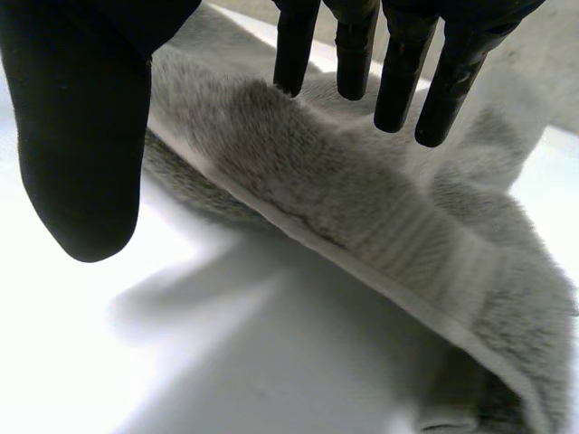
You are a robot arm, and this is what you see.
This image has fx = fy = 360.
camera distance: point 529,173 less than point 505,49? Yes or no?

yes

Depth to point 561,158, please. Reply in plain English.

485 millimetres or so.

Compute the norm of the vector from point 561,158 to point 529,173. Reply in plain English.

Straight line: 79 millimetres.

the camera and point 577,127 less than 800 millimetres apart? Yes or no?

yes

